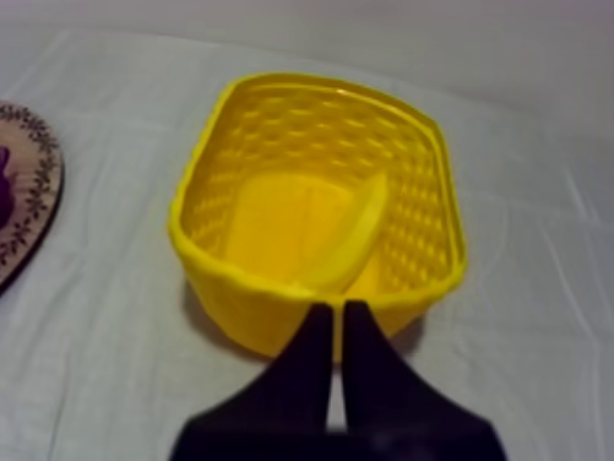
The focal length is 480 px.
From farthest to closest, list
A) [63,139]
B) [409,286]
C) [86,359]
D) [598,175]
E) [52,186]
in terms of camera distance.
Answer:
1. [598,175]
2. [63,139]
3. [52,186]
4. [409,286]
5. [86,359]

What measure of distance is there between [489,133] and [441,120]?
0.219ft

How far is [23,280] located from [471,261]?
38.8 centimetres

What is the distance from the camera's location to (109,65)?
0.531 metres

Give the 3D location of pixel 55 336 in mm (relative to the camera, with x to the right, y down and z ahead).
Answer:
(-184, 75, 305)

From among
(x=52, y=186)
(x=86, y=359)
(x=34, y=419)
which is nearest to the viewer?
(x=34, y=419)

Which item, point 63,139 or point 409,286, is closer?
point 409,286

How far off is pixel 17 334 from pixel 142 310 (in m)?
0.101

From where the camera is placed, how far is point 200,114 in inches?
19.40

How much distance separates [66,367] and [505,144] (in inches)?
21.18

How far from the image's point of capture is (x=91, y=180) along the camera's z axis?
407 millimetres

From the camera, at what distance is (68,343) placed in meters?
0.303

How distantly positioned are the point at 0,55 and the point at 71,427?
515 millimetres

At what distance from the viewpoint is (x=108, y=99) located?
487 millimetres

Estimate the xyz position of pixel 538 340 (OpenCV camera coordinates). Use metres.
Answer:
(0.200, 0.096, 0.371)

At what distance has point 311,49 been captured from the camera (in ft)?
1.976

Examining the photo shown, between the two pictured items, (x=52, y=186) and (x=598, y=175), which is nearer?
(x=52, y=186)

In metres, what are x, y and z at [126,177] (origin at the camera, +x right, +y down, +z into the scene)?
(-0.167, -0.049, 0.417)

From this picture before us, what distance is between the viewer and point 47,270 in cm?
33.9

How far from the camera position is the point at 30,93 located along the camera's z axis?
47.6 centimetres

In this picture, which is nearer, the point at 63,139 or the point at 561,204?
the point at 63,139

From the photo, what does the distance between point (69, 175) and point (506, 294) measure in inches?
16.45

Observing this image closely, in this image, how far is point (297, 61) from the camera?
0.596 m
